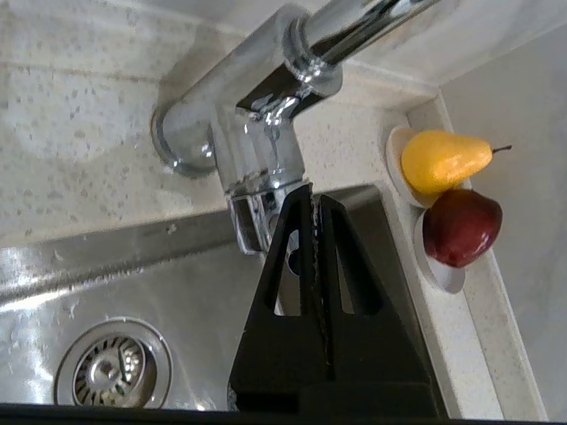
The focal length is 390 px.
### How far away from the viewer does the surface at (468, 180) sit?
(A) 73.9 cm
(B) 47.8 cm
B

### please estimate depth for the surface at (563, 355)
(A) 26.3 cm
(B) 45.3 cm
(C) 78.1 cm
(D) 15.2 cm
B

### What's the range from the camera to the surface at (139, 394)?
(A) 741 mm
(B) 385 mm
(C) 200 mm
B

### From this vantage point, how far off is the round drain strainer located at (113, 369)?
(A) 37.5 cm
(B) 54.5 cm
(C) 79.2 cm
A

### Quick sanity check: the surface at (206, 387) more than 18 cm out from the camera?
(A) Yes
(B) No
A

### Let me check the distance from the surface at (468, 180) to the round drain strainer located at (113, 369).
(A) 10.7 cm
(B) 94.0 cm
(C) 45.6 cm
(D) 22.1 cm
C

